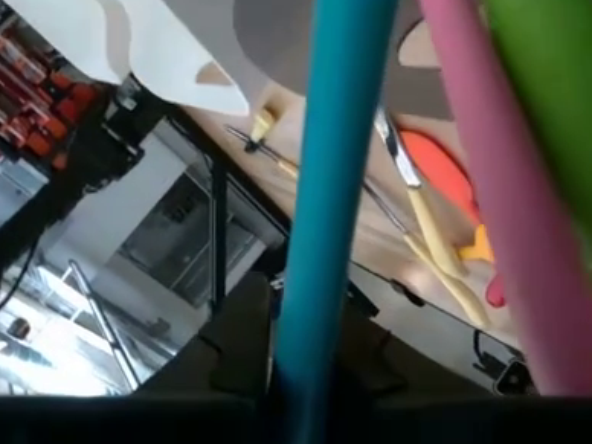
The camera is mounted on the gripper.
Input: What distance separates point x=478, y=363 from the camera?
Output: The camera is 65.2 cm from point x=478, y=363.
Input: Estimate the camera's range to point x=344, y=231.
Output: Around 6.5 cm.
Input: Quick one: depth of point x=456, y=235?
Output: It's roughly 42.0 cm from the lens.
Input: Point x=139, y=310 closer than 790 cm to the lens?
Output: yes
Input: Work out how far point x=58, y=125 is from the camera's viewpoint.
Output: Its depth is about 240.7 cm.
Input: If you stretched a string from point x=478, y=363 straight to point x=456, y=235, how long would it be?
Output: My estimate is 30.0 cm.
